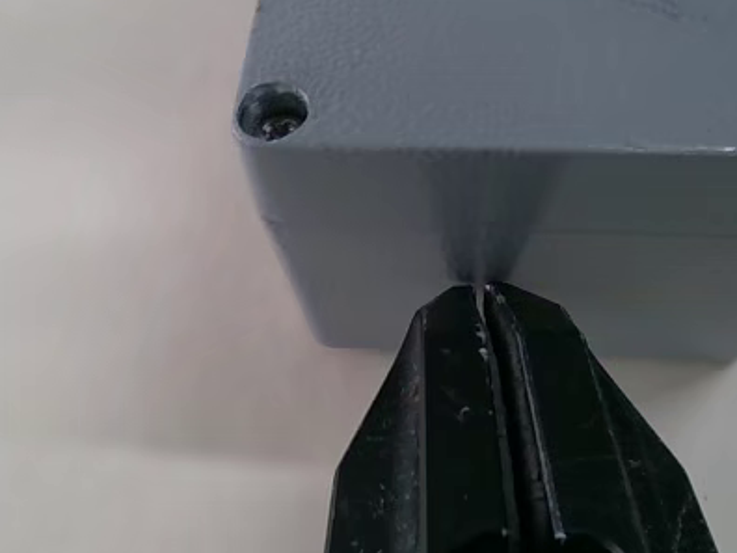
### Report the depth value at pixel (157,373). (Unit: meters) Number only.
0.125

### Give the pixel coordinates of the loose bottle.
Loose bottle not found.

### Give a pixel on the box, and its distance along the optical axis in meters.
(559,252), 0.087 m

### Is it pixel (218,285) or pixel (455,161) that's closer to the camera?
pixel (455,161)

